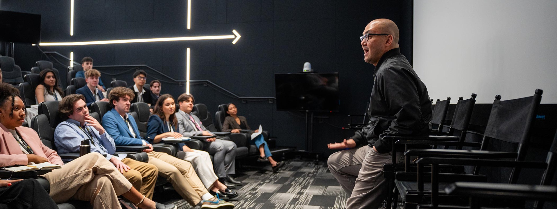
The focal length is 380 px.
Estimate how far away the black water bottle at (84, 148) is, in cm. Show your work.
Opposite edges: (84, 139), (84, 154)
True size: about 10.1 cm
Size in the image = 154 - 139 = 15 px
Distance from the camera = focal length * true size / size in the image = 380 * 10.1 / 15 = 255.9 cm
